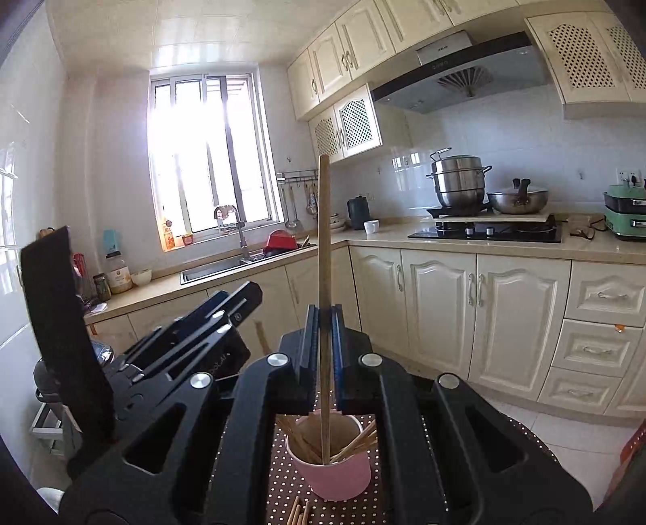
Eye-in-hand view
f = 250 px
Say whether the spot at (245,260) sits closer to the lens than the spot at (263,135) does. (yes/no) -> yes
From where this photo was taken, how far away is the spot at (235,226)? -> The depth is 166 cm.
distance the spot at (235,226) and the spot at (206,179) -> Best guess: 48 cm.
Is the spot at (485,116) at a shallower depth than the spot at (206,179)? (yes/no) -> yes
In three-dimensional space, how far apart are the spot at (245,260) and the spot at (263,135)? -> It's about 113 cm.
